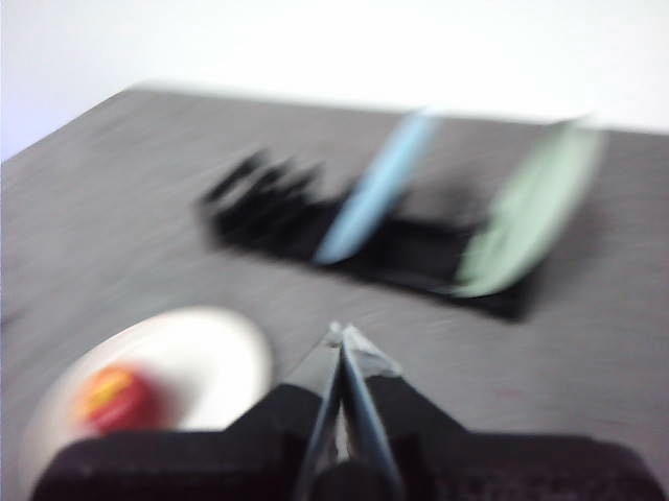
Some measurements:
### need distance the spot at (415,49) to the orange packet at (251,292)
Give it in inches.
no orange packet in view

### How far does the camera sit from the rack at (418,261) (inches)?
22.3

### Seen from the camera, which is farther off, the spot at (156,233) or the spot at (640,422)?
spot at (156,233)

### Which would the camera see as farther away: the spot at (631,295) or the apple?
spot at (631,295)

